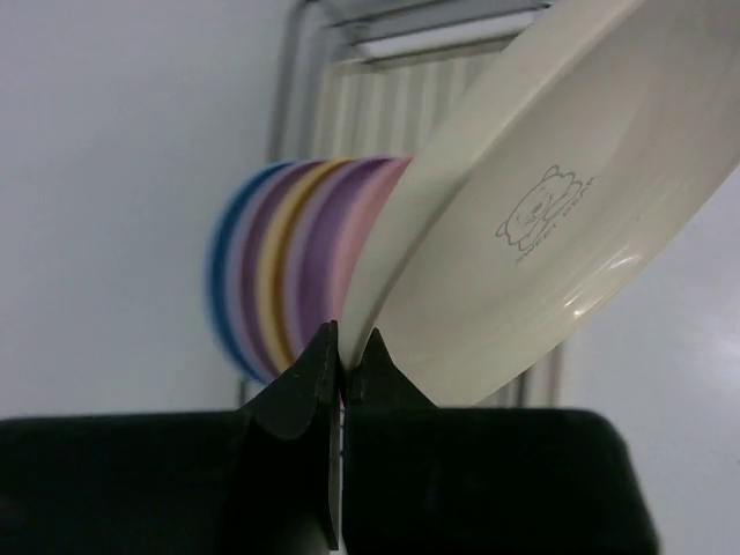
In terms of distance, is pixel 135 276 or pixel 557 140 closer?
pixel 557 140

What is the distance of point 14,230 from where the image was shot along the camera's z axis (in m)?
0.35

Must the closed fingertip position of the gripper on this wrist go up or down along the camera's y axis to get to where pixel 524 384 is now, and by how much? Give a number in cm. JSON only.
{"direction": "down", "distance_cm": 7.7}

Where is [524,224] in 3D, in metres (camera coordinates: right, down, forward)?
(0.056, -0.020, 0.169)

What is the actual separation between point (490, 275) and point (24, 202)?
0.37 meters

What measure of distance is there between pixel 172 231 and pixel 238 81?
0.19 meters

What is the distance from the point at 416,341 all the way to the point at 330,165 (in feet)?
0.59

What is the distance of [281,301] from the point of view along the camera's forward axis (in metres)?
0.28

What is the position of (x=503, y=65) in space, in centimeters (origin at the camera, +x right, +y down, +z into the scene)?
(2.3, -3.8, 8.0)

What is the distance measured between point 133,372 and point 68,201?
17.1 centimetres

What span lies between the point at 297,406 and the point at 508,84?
6.8cm

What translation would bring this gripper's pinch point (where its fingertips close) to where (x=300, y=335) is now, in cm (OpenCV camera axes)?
(-3.9, 1.7, 13.3)

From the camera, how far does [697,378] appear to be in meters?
0.36

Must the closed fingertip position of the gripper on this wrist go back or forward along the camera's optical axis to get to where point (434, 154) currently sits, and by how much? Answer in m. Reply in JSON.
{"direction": "back", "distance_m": 0.063}

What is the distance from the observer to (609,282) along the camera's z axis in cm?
22.2

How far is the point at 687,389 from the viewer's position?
362mm

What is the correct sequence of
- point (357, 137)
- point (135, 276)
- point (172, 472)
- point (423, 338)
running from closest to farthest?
1. point (172, 472)
2. point (423, 338)
3. point (135, 276)
4. point (357, 137)

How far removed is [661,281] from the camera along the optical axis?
1.242 ft

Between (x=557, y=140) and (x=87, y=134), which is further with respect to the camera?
(x=87, y=134)

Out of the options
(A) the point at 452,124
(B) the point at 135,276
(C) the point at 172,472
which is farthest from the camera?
(B) the point at 135,276

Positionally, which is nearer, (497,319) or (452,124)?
(452,124)

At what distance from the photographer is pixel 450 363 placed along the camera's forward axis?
198mm

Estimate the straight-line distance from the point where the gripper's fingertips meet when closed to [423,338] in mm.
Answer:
38

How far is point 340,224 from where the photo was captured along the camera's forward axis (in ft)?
0.89

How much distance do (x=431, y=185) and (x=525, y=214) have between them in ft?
0.29

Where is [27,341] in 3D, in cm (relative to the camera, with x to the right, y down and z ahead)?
(-28.0, 5.1, 36.1)

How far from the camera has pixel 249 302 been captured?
0.30m
